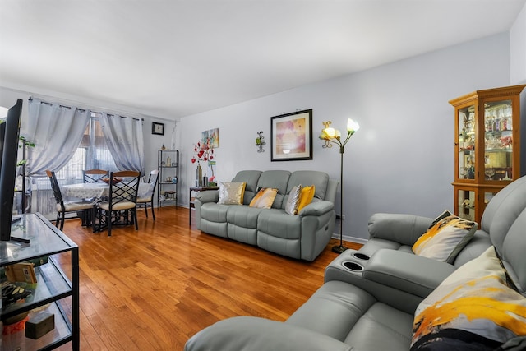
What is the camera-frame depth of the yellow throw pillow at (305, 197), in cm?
280.3
